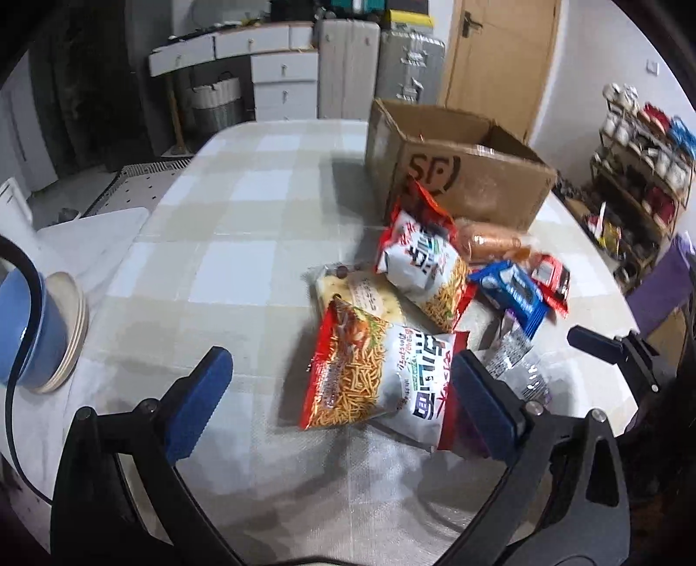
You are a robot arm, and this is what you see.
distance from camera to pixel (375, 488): 5.9 inches
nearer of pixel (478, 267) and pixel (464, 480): Pixel (464, 480)
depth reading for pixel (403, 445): 6.8 inches
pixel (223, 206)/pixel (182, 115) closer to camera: Pixel (223, 206)
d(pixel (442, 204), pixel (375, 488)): 11.8 inches
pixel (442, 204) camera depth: 11.7 inches
